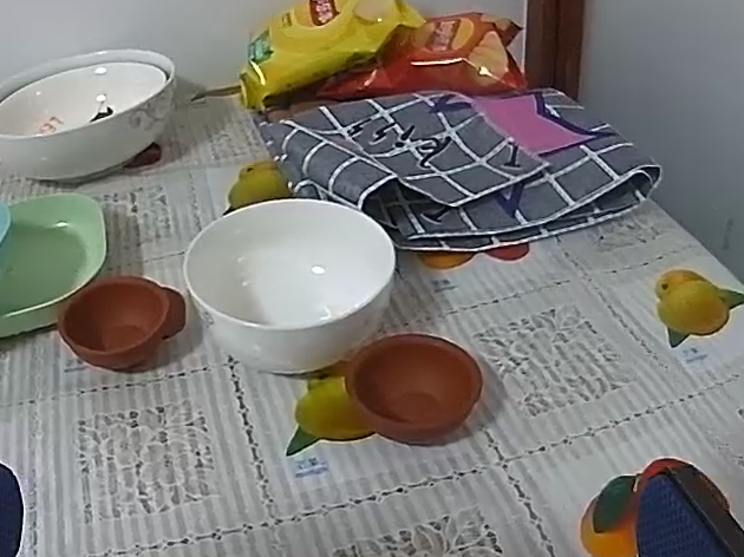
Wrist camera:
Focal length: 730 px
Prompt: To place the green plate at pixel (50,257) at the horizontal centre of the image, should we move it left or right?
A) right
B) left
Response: A

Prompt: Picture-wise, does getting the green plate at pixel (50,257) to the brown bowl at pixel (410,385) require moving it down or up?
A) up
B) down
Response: B

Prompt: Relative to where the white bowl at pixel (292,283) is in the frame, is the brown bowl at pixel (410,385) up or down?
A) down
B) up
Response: A

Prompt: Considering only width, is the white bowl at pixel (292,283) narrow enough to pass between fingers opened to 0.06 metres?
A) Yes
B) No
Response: B

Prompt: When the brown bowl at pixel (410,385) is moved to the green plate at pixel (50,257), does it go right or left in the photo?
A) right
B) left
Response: B

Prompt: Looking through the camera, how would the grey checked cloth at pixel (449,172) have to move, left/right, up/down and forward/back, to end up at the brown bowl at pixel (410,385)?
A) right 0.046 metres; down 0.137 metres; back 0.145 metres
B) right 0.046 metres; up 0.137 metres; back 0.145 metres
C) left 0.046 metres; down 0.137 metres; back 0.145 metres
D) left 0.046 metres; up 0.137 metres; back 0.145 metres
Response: C

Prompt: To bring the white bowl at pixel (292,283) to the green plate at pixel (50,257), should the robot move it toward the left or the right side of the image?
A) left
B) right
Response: A

